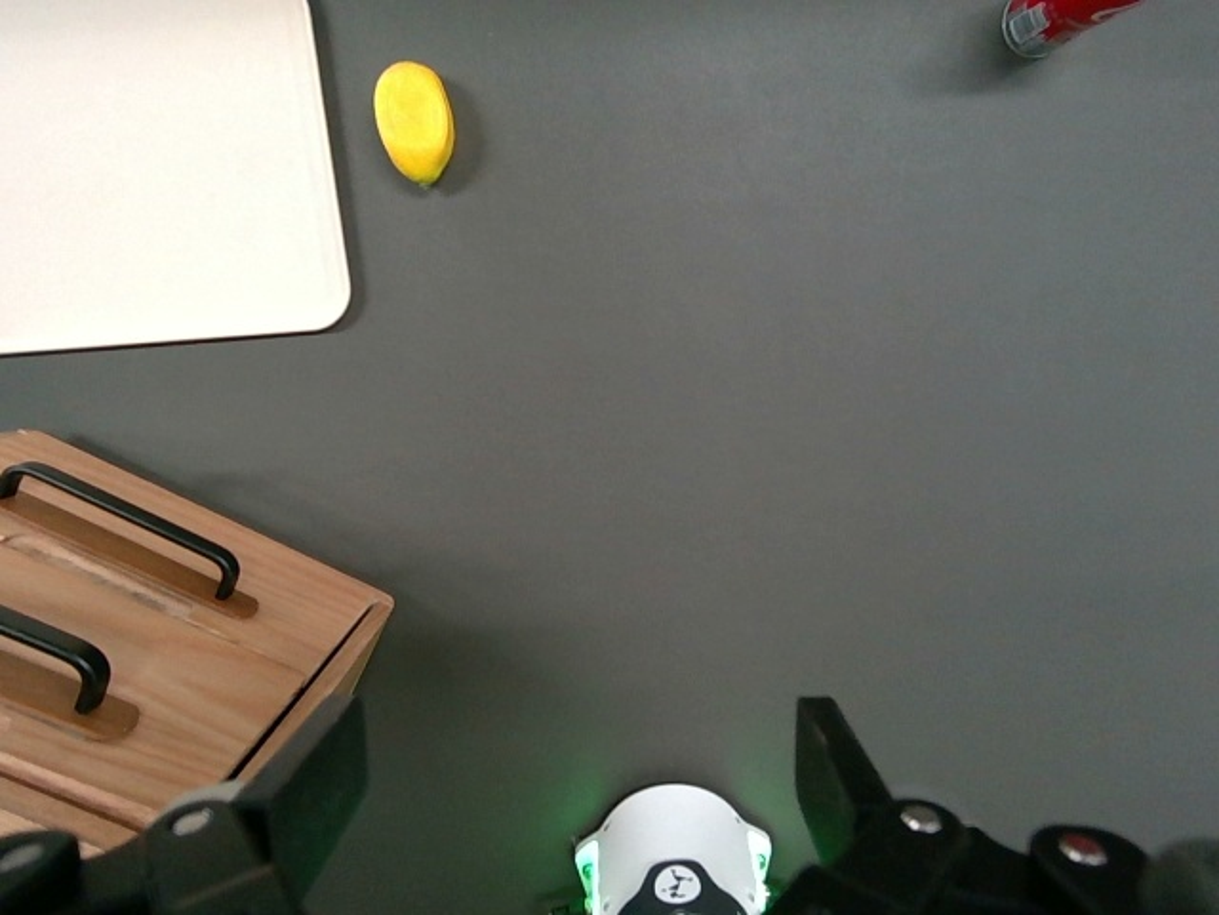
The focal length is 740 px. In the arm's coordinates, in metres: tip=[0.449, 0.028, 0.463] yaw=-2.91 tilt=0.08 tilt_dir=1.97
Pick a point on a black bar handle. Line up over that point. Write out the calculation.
Black bar handle: at (58, 643)
Where the gripper would land: (600, 403)
Gap right in the picture ≈ -0.279 m
Gap up in the picture ≈ -0.080 m
Picture right, in the arm's axes = (cos(yaw), sin(yaw)) = (cos(-2.91), sin(-2.91)) = (-0.973, -0.230)
Picture up, in the arm's axes = (-sin(yaw), cos(yaw)) = (0.230, -0.973)
Move = gap right * picture right + gap up * picture up = -0.279 * (-0.973, -0.230) + (-0.080) * (0.230, -0.973) = (0.253, 0.142) m
New position = tip + move = (0.449, 0.028) + (0.253, 0.142) = (0.702, 0.170) m
Length of the move = sqrt(0.253^2 + 0.142^2) = 0.290 m
Lined up before the move (within 0.02 m)? 0.290 >= 0.02, so no
